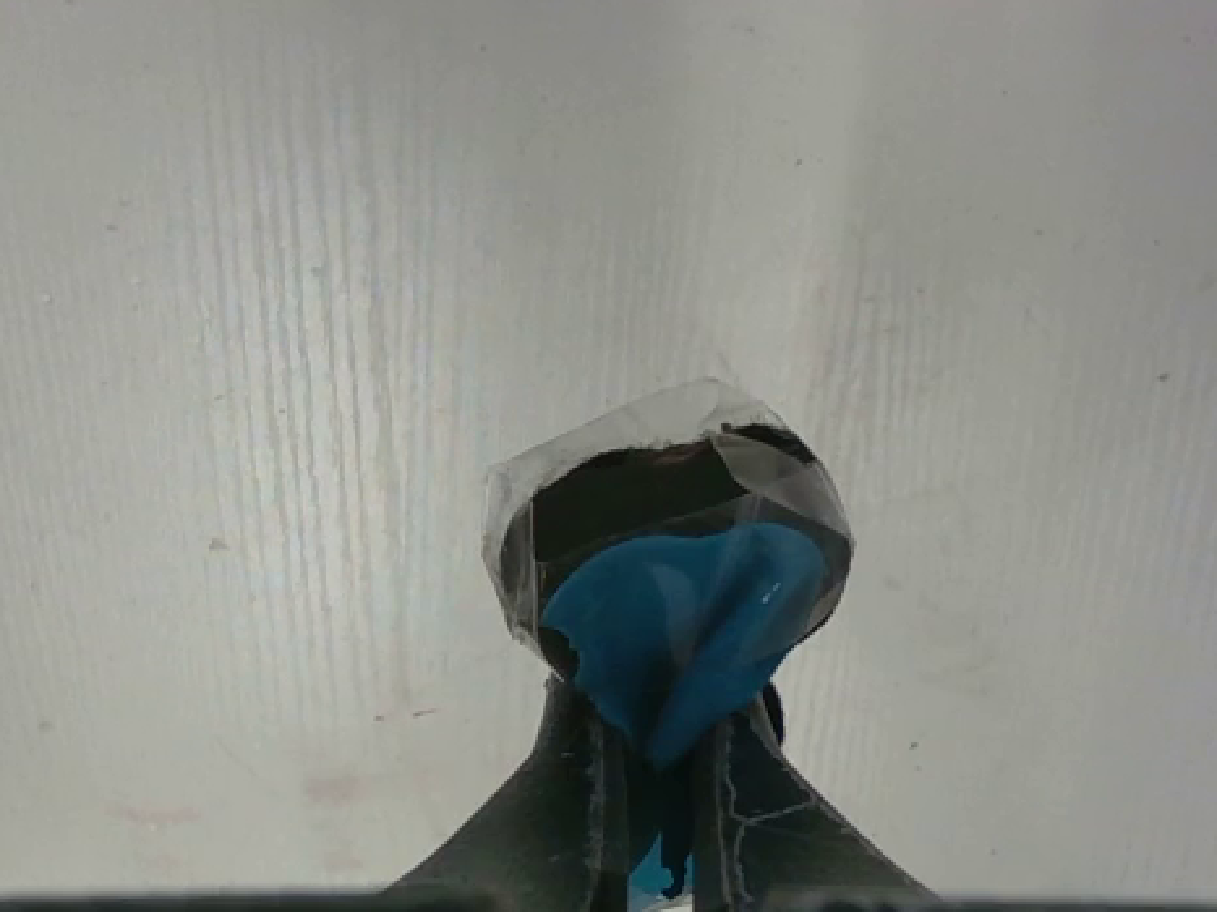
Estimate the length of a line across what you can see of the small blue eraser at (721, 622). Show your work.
Real size ~ 3.1 cm
Opposite edges: (572, 687), (848, 568)
Apparent size = sqrt((848 - 572)**2 + (687 - 568)**2) = 301 px
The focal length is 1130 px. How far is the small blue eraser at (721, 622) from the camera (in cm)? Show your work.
Distance from the camera = focal length * real size / apparent size = 1130 * 3.1 / 301 = 11.6 cm
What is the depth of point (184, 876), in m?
0.308
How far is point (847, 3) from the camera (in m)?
0.235
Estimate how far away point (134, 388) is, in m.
0.262
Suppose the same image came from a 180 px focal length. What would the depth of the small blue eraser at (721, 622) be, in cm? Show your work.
Distance from the camera = focal length * real size / apparent size = 180 * 3.1 / 301 = 1.9 cm
